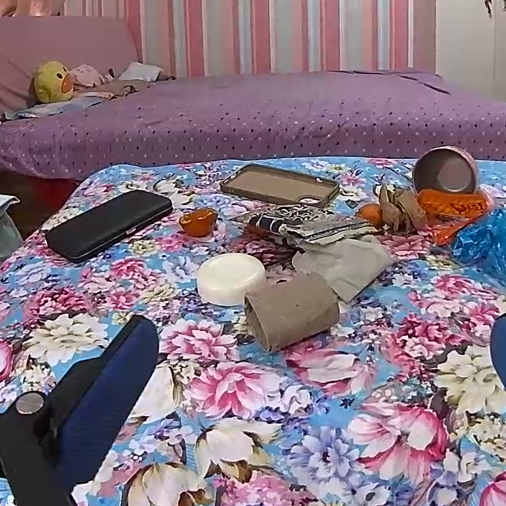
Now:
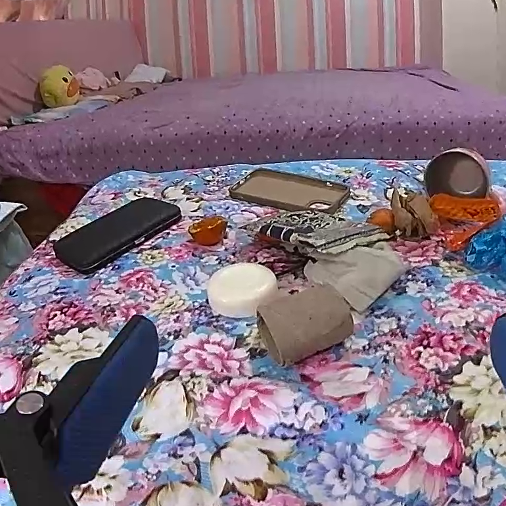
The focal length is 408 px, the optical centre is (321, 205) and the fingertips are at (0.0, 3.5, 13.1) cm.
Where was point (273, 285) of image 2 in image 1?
[261, 275]
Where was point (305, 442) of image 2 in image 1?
[290, 425]
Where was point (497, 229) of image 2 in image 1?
[483, 224]
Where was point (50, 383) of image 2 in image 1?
[40, 369]
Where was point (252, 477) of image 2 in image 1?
[237, 459]
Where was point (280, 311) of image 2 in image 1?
[267, 300]
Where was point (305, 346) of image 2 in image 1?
[291, 333]
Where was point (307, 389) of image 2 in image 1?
[293, 374]
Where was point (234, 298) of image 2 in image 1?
[223, 287]
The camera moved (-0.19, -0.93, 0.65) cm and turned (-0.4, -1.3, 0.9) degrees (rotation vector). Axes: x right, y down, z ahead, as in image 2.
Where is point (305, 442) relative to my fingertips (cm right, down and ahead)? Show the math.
In image 1: (290, 425)
Lens distortion: too large to triangulate
Depth ≈ 20.0 cm
Right of the camera ≈ -0.9 cm
Down from the camera ≈ 13.3 cm
Offset = (right, down, depth) - fingertips = (-0.9, 13.3, 20.0) - (0.0, 3.5, 13.1) = (-0.9, 9.8, 6.9) cm
Between the fingers? no
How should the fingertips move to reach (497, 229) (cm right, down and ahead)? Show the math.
In image 1: (483, 224)
Lens distortion: too large to triangulate
Depth ≈ 33.3 cm
Right of the camera ≈ 15.3 cm
Down from the camera ≈ 2.1 cm
Offset = (right, down, depth) - fingertips = (15.3, 2.1, 33.3) - (0.0, 3.5, 13.1) = (15.3, -1.4, 20.2) cm
Between the fingers? no
